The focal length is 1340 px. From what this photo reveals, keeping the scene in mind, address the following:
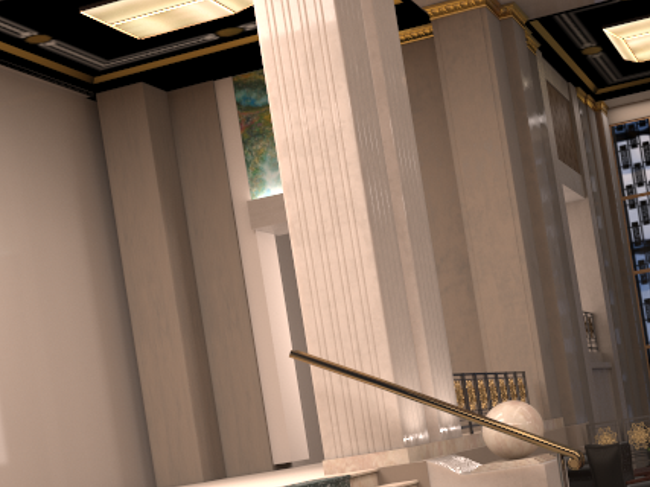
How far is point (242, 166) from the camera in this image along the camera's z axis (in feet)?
61.0

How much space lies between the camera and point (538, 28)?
19010 millimetres

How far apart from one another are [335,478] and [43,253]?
320 inches

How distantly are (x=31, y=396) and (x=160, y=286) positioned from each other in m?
2.72

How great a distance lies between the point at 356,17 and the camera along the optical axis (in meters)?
11.7

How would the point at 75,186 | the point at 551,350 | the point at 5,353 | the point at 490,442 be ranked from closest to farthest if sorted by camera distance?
the point at 490,442
the point at 5,353
the point at 551,350
the point at 75,186

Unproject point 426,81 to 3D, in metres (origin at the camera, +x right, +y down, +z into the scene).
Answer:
(1.33, -2.07, 17.67)

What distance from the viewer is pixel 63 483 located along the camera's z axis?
16.2m

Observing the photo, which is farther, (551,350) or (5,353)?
(551,350)

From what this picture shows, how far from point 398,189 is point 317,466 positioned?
5263 millimetres

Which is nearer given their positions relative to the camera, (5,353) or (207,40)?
(5,353)

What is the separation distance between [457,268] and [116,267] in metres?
4.70

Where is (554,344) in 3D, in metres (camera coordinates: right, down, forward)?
(2.90, 1.27, 16.75)

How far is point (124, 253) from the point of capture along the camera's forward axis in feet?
60.0

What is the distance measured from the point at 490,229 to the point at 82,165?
5612 mm

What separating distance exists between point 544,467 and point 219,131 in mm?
9589

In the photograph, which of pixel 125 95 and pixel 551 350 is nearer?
pixel 551 350

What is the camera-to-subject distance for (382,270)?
11.0m

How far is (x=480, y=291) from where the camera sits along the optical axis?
16.4m

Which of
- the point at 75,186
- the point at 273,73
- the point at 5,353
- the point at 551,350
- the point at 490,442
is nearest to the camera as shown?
the point at 490,442

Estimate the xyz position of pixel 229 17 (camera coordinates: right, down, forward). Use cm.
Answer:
(-115, -271, 1682)

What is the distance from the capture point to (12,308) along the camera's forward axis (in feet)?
52.7

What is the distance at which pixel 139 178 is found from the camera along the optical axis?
60.0 feet
